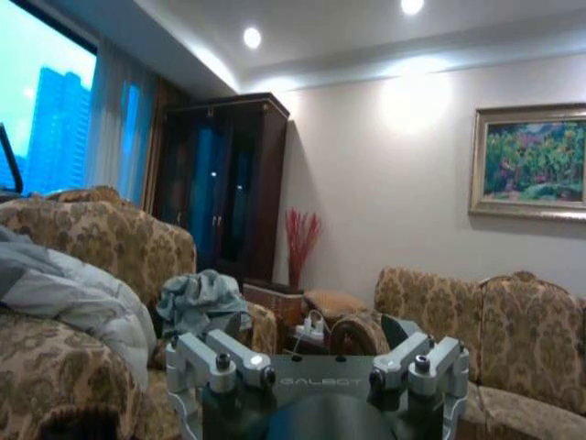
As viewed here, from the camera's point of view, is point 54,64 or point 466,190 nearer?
point 466,190

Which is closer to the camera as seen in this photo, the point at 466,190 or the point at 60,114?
the point at 466,190

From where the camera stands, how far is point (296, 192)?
325.5cm

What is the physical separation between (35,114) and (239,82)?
2067mm

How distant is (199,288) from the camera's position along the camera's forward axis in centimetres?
152.9

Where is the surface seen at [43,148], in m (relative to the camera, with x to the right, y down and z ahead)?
(-2.478, -0.535, 2.891)

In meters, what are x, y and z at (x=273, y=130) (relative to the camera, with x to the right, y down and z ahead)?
(-0.245, -0.724, 3.145)

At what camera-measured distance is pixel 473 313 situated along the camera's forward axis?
2.11 metres

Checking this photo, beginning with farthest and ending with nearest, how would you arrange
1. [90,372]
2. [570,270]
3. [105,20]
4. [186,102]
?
[186,102] > [105,20] > [570,270] > [90,372]

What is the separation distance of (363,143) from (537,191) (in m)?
1.43

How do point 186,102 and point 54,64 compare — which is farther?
point 186,102

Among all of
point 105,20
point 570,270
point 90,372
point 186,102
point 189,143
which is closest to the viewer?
point 90,372

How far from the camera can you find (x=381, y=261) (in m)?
2.75

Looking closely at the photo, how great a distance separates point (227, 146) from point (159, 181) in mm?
1107

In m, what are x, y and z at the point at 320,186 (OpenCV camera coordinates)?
(0.255, -0.280, 3.128)

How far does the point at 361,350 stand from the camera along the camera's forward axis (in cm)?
182.9

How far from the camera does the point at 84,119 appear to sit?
125.26 inches

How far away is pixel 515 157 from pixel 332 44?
1818 millimetres

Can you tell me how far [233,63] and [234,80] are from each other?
142mm

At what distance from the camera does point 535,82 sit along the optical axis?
2352mm

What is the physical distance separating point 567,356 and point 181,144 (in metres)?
3.79

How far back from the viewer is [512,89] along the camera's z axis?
2.42 meters

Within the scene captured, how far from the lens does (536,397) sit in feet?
6.03
